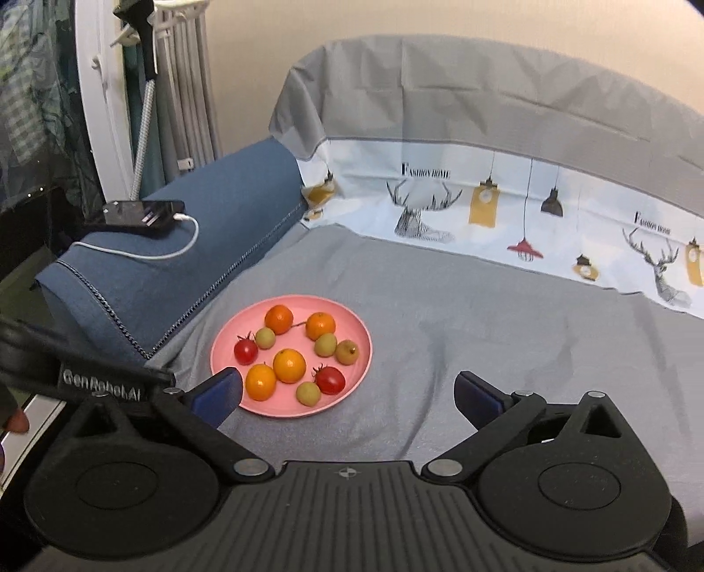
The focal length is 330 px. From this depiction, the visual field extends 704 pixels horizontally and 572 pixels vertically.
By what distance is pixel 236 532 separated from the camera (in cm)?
3.9

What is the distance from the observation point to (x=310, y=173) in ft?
2.26

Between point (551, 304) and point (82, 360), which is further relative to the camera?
point (551, 304)

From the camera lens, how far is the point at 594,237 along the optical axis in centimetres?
59.9

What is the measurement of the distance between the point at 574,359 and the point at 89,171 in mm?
2288

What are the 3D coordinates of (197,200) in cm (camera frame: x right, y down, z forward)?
(-24.1, -14.9, 46.6)

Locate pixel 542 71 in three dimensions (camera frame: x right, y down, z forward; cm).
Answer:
(43.1, -50.4, 51.6)

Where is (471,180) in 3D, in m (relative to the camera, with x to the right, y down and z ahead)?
(0.267, -0.254, 0.660)

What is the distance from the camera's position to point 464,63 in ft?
1.85

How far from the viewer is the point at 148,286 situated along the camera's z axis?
0.35 meters

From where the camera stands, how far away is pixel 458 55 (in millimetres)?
561

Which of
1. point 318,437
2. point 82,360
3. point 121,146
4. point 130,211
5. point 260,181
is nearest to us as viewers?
point 82,360

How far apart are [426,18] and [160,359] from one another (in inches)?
36.82

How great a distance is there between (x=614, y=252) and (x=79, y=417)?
0.85m

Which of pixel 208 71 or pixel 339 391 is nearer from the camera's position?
pixel 339 391

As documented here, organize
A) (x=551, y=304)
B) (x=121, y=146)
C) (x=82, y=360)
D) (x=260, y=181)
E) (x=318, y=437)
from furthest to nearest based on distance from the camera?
(x=121, y=146) > (x=260, y=181) > (x=551, y=304) > (x=318, y=437) > (x=82, y=360)

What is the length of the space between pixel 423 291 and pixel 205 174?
1.454 feet

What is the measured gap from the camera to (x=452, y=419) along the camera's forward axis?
1.079 feet

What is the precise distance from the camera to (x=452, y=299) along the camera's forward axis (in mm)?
500

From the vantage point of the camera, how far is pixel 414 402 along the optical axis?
1.165 feet

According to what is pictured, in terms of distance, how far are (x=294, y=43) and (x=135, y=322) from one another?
903mm

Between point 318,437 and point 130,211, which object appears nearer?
point 318,437

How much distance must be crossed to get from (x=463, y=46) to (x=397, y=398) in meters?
0.73
